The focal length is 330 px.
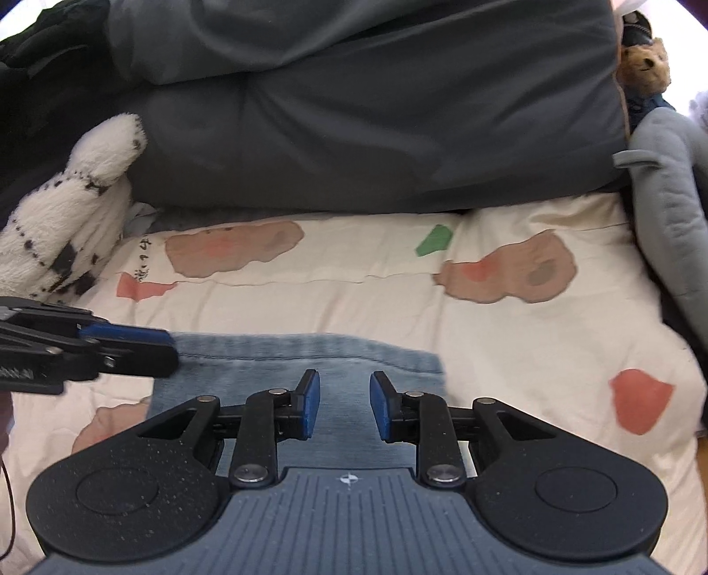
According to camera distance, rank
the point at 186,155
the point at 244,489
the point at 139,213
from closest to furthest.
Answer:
the point at 244,489, the point at 186,155, the point at 139,213

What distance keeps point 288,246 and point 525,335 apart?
275 mm

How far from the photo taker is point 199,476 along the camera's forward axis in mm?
53

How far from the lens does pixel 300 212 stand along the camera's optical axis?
43.5 cm

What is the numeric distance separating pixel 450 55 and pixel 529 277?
0.793 feet

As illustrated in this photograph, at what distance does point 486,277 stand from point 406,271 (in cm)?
8.5

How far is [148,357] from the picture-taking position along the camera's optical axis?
6.35 inches

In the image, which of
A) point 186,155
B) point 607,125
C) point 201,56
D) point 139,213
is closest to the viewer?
point 607,125

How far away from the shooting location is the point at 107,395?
0.861ft

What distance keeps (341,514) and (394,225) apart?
1.216 feet

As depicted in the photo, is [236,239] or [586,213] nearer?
[586,213]

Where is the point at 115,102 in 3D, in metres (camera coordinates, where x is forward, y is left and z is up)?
(0.350, 0.381, 0.318)

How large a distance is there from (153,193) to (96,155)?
0.438 ft

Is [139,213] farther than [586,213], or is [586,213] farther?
[139,213]

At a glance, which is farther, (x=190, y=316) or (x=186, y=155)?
(x=186, y=155)

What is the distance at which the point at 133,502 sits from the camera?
0.04 metres

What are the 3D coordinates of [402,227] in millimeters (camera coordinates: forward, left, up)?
(389, -58, 89)

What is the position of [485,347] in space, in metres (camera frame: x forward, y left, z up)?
(0.278, -0.117, -0.042)

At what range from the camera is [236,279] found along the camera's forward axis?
0.35 m

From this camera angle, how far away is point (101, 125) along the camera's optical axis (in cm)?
31.4

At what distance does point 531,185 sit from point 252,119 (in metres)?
0.34

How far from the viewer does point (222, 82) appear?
0.33m

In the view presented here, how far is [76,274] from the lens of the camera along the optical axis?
33.3 centimetres
